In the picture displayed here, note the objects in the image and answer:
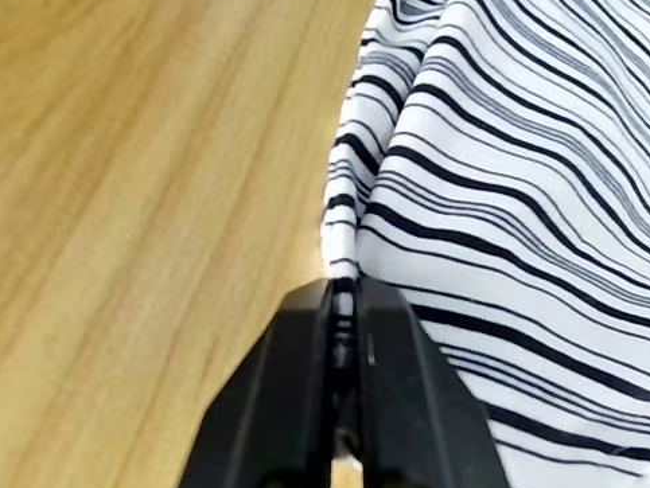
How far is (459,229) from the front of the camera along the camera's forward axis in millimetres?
119

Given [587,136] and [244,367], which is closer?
[244,367]

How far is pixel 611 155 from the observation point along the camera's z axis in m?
0.175

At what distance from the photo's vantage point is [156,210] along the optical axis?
0.129 meters

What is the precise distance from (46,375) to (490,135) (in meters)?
0.152

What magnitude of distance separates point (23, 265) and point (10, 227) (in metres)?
0.012

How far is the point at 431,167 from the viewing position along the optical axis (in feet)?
0.403

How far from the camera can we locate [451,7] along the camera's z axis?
0.160 metres

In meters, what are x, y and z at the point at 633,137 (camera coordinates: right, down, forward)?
(0.136, -0.047, 0.187)

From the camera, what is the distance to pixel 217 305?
0.126 m

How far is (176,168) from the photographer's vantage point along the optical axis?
0.442ft

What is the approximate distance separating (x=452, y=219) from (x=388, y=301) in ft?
0.169

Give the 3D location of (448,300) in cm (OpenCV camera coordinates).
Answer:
(3.4, 1.6, 11.3)

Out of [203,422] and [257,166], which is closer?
[203,422]

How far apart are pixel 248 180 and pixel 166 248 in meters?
0.035

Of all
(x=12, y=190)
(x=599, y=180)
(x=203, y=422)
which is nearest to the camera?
(x=203, y=422)

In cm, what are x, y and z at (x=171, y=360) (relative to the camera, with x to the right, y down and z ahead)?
(-4.6, 3.5, 11.9)

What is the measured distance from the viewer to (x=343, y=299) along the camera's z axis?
8.8 cm

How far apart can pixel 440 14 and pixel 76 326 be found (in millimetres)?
165

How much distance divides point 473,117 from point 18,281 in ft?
0.482

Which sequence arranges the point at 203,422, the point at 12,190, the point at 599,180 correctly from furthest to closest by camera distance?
1. the point at 599,180
2. the point at 12,190
3. the point at 203,422

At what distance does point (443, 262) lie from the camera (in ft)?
0.376

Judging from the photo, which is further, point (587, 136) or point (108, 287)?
point (587, 136)
